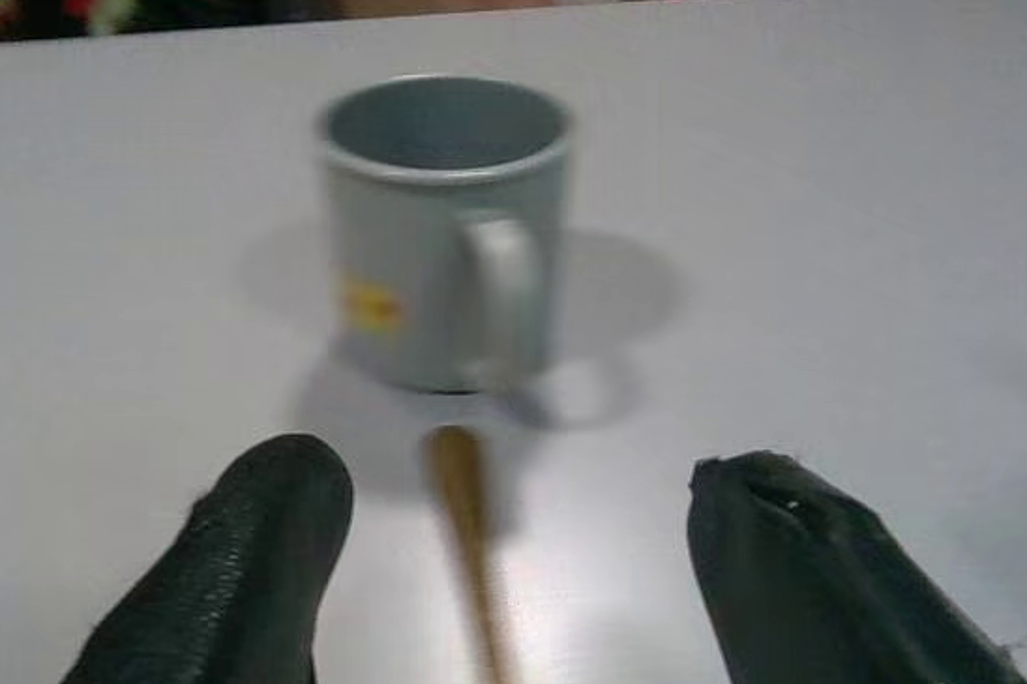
The 3D distance between the mug and the gold spoon comes to ten centimetres.
Seen from the camera, the mug lies at a depth of twenty-one centimetres.
Side to side, the width of the mug is about seven centimetres.
Based on the photo, the length of the mug is estimated at eleven centimetres.
